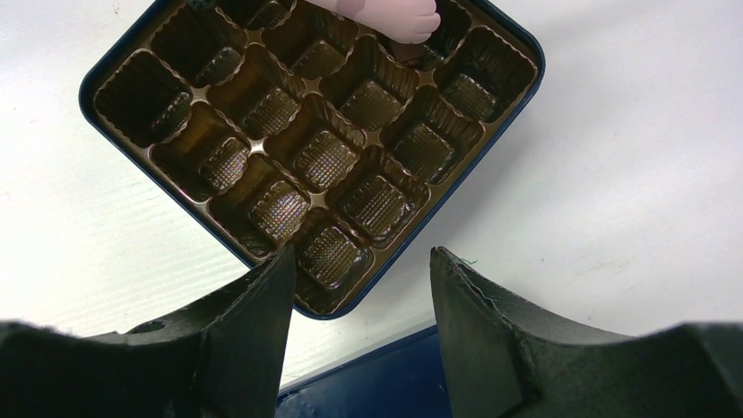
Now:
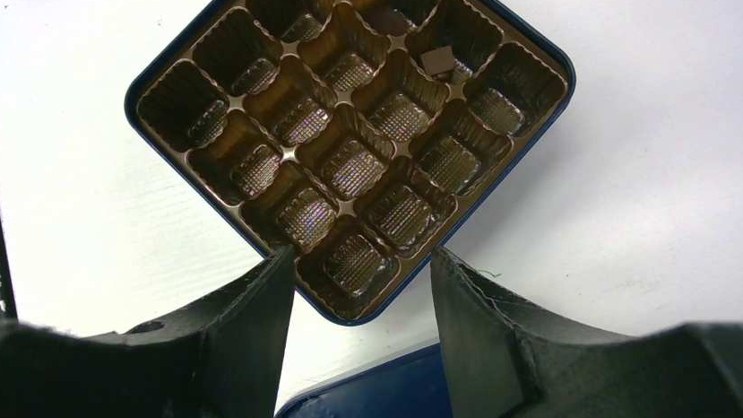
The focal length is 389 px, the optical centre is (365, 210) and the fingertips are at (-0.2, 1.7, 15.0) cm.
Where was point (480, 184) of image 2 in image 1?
[453, 172]
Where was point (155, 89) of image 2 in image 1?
[112, 81]
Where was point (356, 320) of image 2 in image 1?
[331, 314]
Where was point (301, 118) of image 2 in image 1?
[270, 109]
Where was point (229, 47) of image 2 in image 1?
[191, 36]
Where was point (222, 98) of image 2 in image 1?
[186, 90]
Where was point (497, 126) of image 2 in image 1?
[470, 113]
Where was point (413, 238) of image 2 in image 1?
[388, 228]
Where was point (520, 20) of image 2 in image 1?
[489, 4]
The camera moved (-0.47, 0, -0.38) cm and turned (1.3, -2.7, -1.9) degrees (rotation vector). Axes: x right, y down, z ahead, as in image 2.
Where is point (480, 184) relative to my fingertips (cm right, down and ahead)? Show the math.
In image 1: (453, 172)
Lens distortion: small
Without the rotation = (453, 172) rotated by (-1.3, 2.7, 1.9) degrees = (473, 184)
Parallax in x = 473 - 480 = -7 px, too small to triangulate
Estimated depth ≈ 19.5 cm
Right of the camera = (x - centre x) × depth / focal length = (480 - 365) × 19.5 / 389 = 5.8 cm
Down from the camera = (y - centre y) × depth / focal length = (184 - 210) × 19.5 / 389 = -1.3 cm
From the fingertips = (right, down, depth) - fingertips = (5.8, -1.3, 19.5) - (-0.2, 1.7, 15.0) = (6.0, -3.0, 4.5) cm
Is that point where the fingertips would close? no
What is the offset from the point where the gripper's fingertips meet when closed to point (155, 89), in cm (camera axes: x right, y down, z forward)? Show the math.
In image 1: (112, 81)
Lens distortion: small
Without the rotation = (112, 81) rotated by (-1.3, 2.7, 1.9) degrees = (143, 87)
Parallax in x = 143 - 155 = -12 px
Pixels from centre = 143 - 365 = -222 px
Depth = (focal length × move right - pixels from centre × move ahead) / parallax = (389 × (-0.47) - (-222) × (-0.38)) / (-12) = (-182.83 - 84.36) / (-12) = -267.19 / (-12) = 22.3 cm
Right of the camera = (x - centre x) × depth / focal length = (155 - 365) × 22.3 / 389 = -12.0 cm
Down from the camera = (y - centre y) × depth / focal length = (89 - 210) × 22.3 / 389 = -6.9 cm
From the fingertips = (right, down, depth) - fingertips = (-12.0, -6.9, 22.3) - (-0.2, 1.7, 15.0) = (-11.8, -8.6, 7.3) cm
Is that point where the fingertips would close? no
